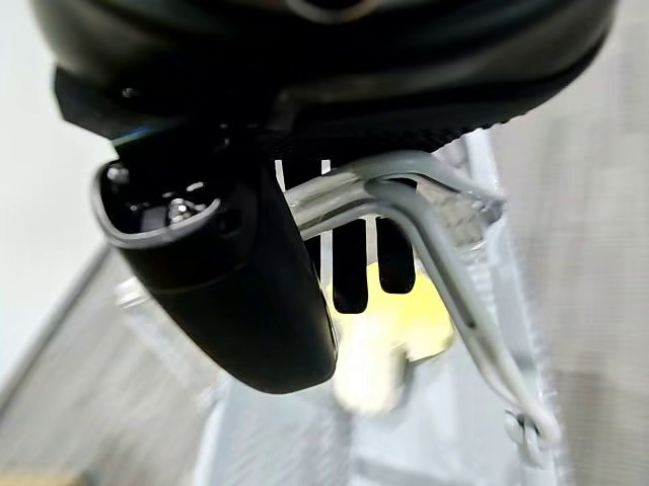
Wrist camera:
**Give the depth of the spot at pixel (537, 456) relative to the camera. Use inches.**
6.5 in

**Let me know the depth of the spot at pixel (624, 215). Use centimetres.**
60.5 cm

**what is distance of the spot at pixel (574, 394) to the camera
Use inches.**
19.8 in

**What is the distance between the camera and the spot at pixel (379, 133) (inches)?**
2.4 in

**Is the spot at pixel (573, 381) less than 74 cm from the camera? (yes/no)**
yes

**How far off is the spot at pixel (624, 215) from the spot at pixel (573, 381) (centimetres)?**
35.4 cm

